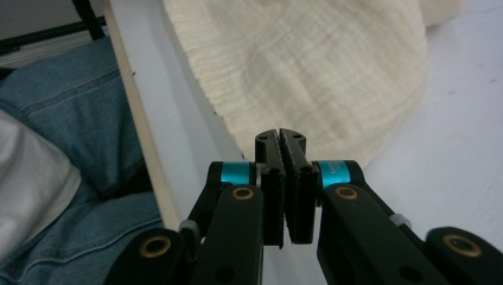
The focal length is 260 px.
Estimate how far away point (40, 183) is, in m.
0.23
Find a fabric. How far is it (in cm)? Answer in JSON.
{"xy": [39, 175], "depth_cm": 23.8}
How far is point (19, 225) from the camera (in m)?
0.21
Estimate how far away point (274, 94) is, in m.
0.17
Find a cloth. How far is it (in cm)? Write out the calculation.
Position in the image: (307, 67)
Edge pixels: (199, 83), (425, 83)
Size in pixels = 425 − 199 = 226 px
Physical size ≈ 15.1 cm
Depth = focal length × physical size / size in pixels = 260 × 15.1 / 226 = 17.4 cm
